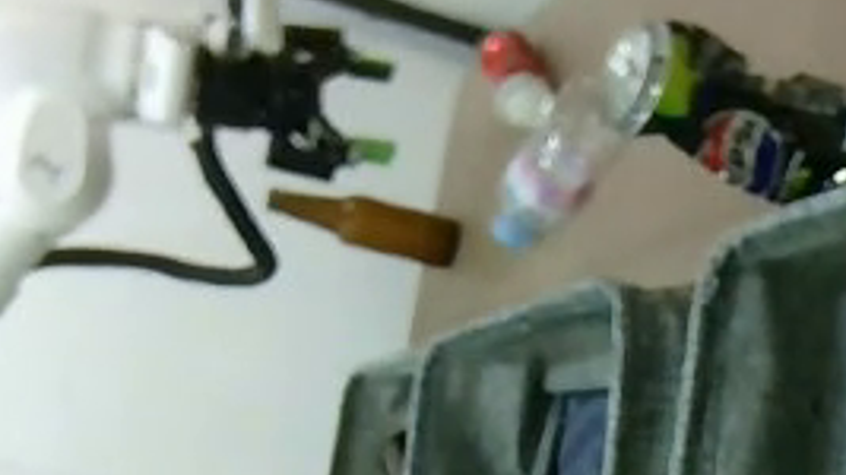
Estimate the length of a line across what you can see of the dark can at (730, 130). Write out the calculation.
Physical size: about 5.0 cm
Endpoints: (713, 171), (754, 75)
Size in the image = sqrt((754 - 713)^2 + (171 - 75)^2) = 104 px
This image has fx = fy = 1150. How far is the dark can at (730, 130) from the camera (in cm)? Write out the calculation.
Depth = focal length * physical size / size in the image = 1150 * 5.0 / 104 = 55.3 cm
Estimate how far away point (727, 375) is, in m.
0.48
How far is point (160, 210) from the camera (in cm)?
162.4
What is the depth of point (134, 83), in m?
0.86
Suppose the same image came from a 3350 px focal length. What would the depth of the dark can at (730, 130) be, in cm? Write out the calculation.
Depth = focal length * physical size / size in the image = 3350 * 5.0 / 104 = 161.1 cm
